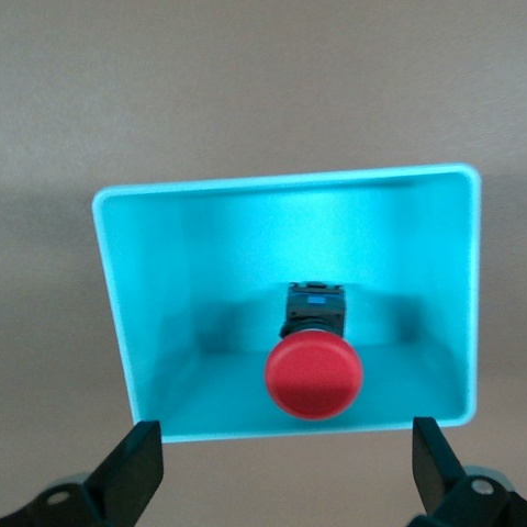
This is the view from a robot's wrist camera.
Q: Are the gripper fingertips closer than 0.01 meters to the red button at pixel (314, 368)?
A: No.
